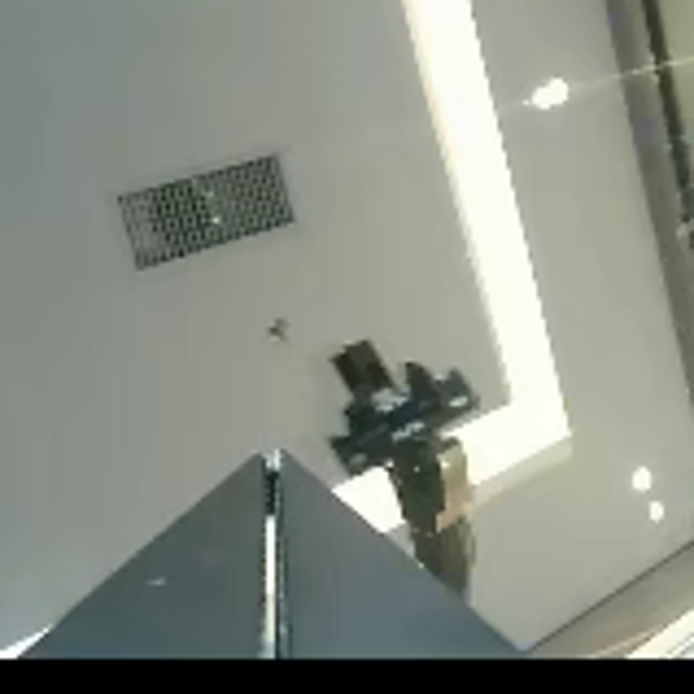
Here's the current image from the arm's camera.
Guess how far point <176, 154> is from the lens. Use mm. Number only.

445

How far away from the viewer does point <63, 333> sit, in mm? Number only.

417

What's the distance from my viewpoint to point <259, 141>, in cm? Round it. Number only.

47

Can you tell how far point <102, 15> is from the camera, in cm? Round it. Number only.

43

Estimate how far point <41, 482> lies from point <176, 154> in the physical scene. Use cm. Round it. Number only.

15

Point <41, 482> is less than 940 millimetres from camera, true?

Yep.

